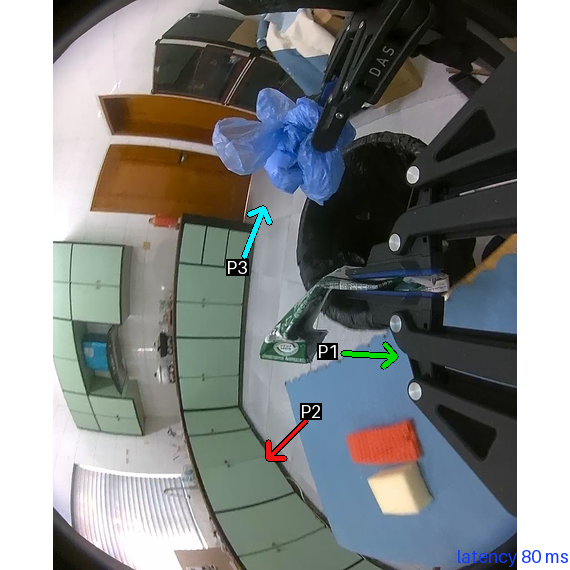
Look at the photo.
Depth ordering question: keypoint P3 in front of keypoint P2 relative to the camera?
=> no
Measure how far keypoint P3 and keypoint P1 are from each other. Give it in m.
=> 1.951
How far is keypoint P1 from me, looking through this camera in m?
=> 0.268
